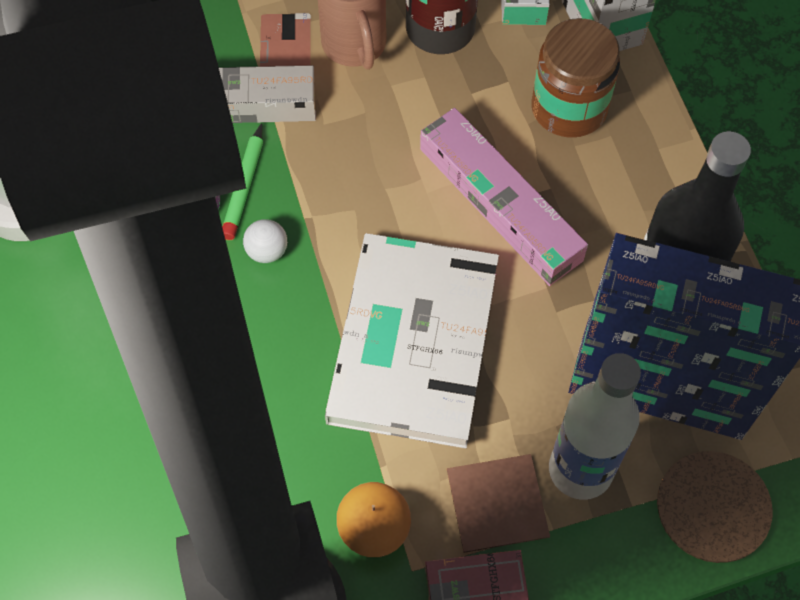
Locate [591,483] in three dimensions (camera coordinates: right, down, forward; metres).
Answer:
(0.168, 0.161, 1.144)

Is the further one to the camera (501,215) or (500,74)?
(500,74)

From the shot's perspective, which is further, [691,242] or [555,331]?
[555,331]

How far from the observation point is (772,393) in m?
1.107

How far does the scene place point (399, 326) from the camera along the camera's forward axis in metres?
1.235

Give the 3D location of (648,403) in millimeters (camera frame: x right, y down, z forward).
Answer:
(229, 95, 1199)

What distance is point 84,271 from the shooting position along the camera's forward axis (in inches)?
50.66

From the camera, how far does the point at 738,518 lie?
117.6cm

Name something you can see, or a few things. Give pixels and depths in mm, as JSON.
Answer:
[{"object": "mug", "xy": [353, 30], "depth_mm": 1338}, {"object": "book", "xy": [413, 341], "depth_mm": 1229}]

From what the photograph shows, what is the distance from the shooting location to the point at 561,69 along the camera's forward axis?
1.265 metres

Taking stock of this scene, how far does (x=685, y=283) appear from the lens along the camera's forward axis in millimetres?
1040

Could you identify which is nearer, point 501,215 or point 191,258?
point 191,258

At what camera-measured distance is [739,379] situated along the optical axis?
43.39 inches

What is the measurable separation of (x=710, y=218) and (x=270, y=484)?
1.404 ft

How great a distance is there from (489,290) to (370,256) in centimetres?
12.0

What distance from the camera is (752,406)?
1141mm

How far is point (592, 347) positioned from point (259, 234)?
345mm

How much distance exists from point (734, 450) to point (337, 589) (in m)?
0.391
